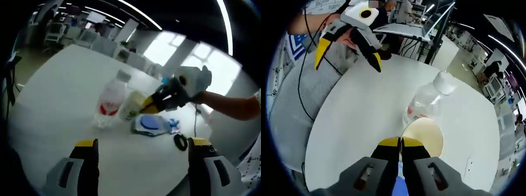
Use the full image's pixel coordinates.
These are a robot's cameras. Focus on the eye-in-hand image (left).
### Does the blue-and-white packet @ (151, 124) or the pale cream cup @ (132, 106) sit farther from the camera?
blue-and-white packet

### How much distance separates the camera from pixel (74, 90) (centimeters)?
30.7

### What's the 3D distance pixel (180, 62) to the pale cream cup @ (132, 106) (centimeters)?
316.4

### need distance the blue-and-white packet @ (151, 124) to pixel (208, 63)
I need it in centimeters.
282.3

### Is pixel (208, 63) at a shallower depth than pixel (101, 160)?
no

### what depth is pixel (180, 62) at
I need it in centimeters.
262.1

